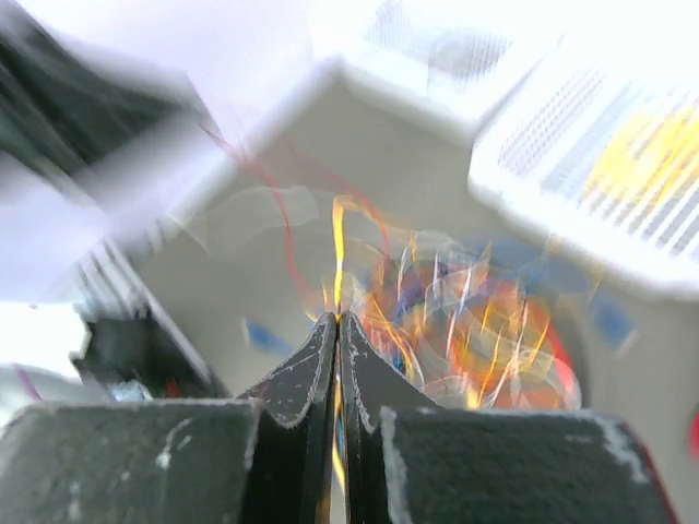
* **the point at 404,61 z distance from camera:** 80.8 cm.
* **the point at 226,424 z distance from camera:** 3.3 cm.
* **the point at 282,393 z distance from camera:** 8.0 cm.
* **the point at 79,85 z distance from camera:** 23.5 cm.
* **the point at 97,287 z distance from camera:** 77.8 cm.
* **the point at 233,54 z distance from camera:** 74.5 cm.
